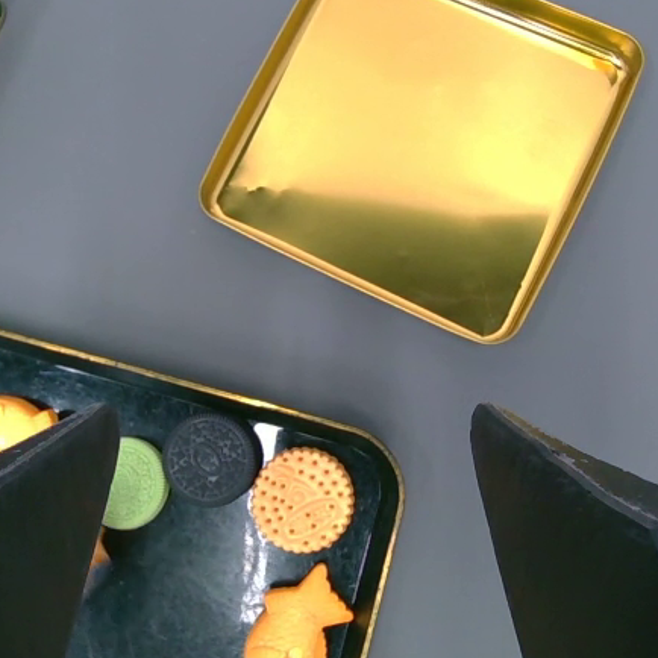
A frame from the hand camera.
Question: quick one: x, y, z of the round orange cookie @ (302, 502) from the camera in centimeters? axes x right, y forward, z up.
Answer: [-0.2, 27.4, -7.6]

